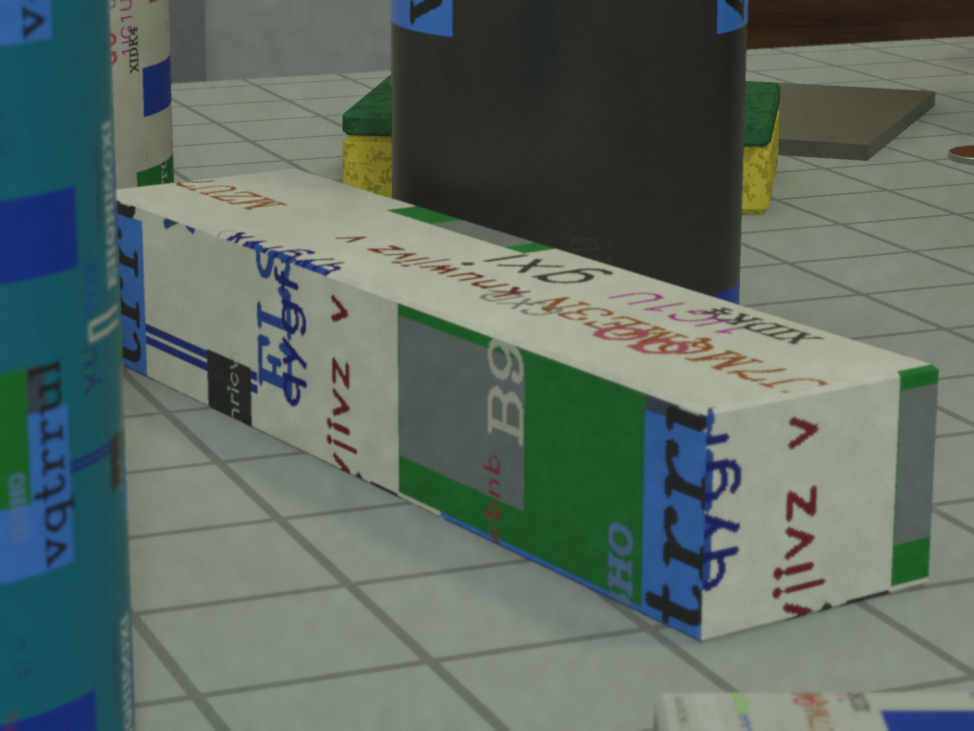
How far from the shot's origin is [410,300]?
430mm

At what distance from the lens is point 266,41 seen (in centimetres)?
364.3

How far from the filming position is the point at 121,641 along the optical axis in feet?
0.983

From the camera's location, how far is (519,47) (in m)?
0.503

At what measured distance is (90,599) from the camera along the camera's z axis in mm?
291

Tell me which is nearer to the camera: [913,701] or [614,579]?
[913,701]

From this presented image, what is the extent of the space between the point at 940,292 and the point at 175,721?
290 millimetres

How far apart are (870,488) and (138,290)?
0.182 metres

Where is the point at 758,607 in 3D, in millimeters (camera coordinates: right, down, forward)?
(40, 36, 381)

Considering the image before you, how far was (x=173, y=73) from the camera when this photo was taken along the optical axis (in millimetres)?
3633

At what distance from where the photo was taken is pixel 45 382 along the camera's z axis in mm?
279

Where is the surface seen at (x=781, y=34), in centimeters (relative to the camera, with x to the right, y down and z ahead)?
(22.2, -24.9, 194.3)

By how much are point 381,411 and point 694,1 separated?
11.9cm

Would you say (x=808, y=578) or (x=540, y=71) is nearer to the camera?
(x=808, y=578)

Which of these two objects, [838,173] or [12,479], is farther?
[838,173]

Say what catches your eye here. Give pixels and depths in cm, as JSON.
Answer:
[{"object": "box", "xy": [541, 396], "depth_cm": 40.1}]

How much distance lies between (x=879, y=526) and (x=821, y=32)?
1.583 m

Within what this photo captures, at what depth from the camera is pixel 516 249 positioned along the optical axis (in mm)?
468
